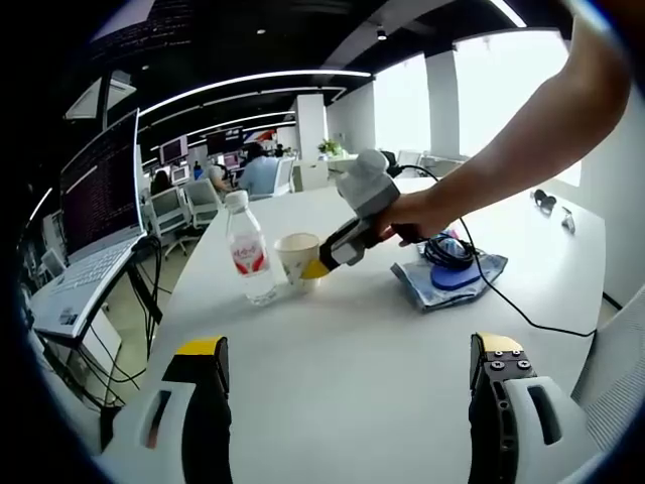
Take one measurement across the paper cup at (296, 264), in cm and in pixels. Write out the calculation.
Physical span: about 9.1 cm
Edge pixels: (296, 233), (296, 287)
Apparent span = 287 - 233 = 54 px
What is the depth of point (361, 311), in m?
0.299
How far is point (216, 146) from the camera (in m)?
2.632
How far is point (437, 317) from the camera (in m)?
0.272
